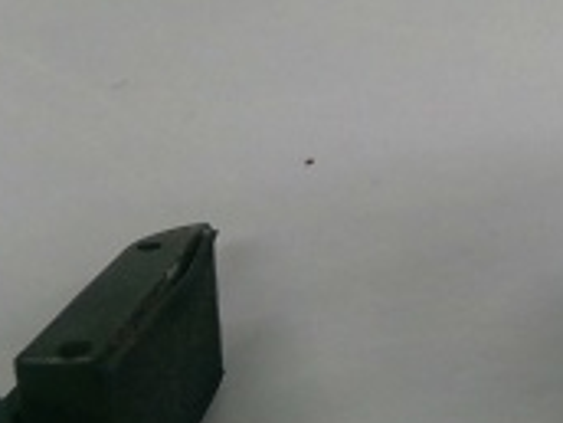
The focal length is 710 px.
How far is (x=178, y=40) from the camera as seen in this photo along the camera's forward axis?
0.143 metres

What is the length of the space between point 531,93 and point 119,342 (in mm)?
94

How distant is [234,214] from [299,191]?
0.038 ft

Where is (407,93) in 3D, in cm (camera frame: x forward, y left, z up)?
(13.2, -2.4, 2.2)

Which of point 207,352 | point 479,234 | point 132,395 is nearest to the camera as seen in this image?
point 132,395

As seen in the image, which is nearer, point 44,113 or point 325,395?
point 325,395

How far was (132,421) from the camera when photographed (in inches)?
2.72

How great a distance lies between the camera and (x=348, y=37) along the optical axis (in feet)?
0.461

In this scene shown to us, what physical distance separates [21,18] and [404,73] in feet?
0.251

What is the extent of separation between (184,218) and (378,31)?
0.054 metres

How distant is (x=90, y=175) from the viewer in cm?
12.9

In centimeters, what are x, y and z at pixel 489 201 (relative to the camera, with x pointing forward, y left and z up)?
(11.9, -3.6, 0.2)

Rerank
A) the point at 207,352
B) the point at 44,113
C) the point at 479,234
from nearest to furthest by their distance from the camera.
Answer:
1. the point at 207,352
2. the point at 479,234
3. the point at 44,113

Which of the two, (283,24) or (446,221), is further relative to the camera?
(283,24)

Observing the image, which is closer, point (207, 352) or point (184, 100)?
point (207, 352)

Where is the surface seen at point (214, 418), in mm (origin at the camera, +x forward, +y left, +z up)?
(105, 9, -30)

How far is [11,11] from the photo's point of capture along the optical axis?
151 millimetres

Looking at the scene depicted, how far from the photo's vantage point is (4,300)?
0.118 meters

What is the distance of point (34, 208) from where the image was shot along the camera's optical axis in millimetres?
126

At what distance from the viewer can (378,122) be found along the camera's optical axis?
0.424 feet

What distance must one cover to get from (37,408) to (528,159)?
9.1 cm

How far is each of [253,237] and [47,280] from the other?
3.3cm

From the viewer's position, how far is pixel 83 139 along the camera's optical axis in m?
0.133
